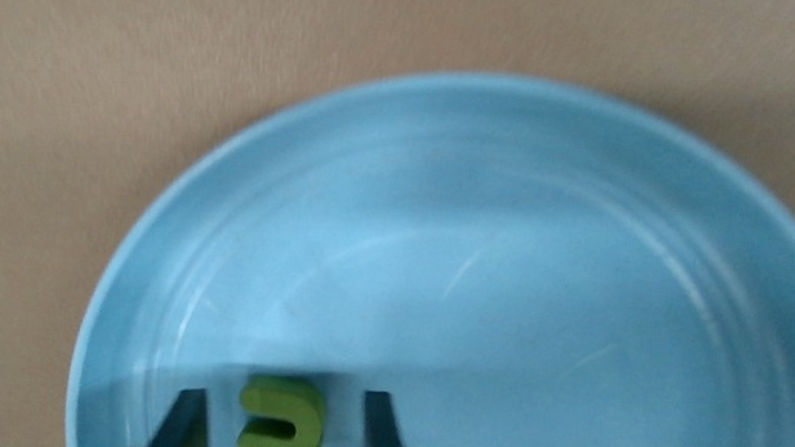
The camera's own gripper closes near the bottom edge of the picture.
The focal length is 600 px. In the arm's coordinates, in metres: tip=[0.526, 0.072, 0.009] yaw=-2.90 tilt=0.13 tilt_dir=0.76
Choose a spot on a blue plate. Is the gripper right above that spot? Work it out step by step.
Blue plate: at (569, 289)
Spot straight below the gripper: (284, 439)
Gap right in the picture ≈ 0.077 m
Gap up in the picture ≈ 0.043 m
Picture right, in the arm's axes = (cos(yaw), sin(yaw)) = (cos(-2.90), sin(-2.90)) = (-0.971, -0.239)
Picture up, in the arm's axes = (-sin(yaw), cos(yaw)) = (0.239, -0.971)
Move = gap right × picture right + gap up × picture up = 0.077 × (-0.971, -0.239) + 0.043 × (0.239, -0.971) = (-0.064, -0.060) m
New position = tip + move = (0.526, 0.072) + (-0.064, -0.060) = (0.462, 0.012) m
Length of the move = √((-0.064)² + (-0.060)²) = 0.088 m
Lined up (within 0.02 m)? 0.088 ≥ 0.02, so no
